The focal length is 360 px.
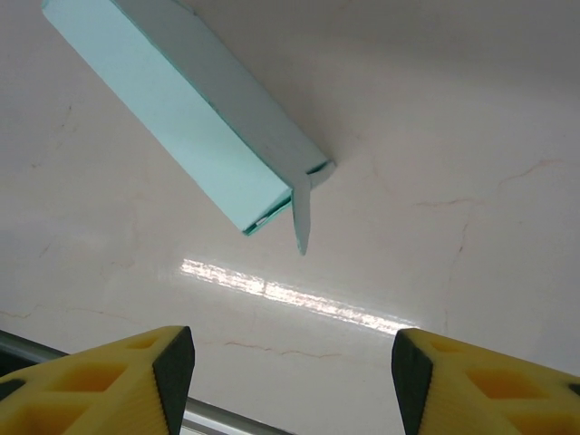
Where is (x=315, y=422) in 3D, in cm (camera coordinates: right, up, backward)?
(2.3, -17.2, -29.7)

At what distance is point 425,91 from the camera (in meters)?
0.236

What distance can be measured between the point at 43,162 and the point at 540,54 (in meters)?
0.380

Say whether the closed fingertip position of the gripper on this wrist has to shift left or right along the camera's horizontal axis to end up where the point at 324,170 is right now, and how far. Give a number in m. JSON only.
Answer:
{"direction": "right", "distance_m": 0.024}

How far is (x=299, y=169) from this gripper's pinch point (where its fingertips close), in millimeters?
116

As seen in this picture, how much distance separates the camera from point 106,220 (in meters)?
0.300

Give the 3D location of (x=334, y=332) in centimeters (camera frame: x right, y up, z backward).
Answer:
(3.7, -9.0, -27.9)

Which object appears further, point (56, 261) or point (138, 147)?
point (56, 261)

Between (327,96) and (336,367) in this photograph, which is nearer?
(327,96)

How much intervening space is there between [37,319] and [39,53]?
0.778ft

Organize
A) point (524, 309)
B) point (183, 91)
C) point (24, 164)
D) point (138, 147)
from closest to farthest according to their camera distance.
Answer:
point (183, 91), point (524, 309), point (138, 147), point (24, 164)

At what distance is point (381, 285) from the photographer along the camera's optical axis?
10.44 inches

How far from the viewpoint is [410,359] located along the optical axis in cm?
8.2

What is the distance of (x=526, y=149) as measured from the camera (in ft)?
0.756

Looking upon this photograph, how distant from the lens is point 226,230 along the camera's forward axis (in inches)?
11.07

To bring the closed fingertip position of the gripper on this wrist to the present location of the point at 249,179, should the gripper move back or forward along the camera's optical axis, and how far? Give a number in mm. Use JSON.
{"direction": "forward", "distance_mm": 68}

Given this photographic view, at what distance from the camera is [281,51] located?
24.9cm

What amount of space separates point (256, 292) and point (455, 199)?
6.45 inches

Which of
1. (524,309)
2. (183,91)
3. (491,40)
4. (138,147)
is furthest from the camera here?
(138,147)

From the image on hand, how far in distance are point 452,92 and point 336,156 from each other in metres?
0.086

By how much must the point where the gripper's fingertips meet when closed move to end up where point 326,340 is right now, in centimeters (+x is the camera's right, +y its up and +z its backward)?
(2.9, -6.4, -18.8)

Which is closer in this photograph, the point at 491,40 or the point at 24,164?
the point at 491,40

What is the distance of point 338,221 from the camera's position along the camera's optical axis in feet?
0.862

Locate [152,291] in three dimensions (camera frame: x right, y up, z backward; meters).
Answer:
(-0.116, -0.063, -0.304)

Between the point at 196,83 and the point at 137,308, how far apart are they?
223 mm

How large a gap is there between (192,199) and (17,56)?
7.38 inches

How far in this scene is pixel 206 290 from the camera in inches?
11.59
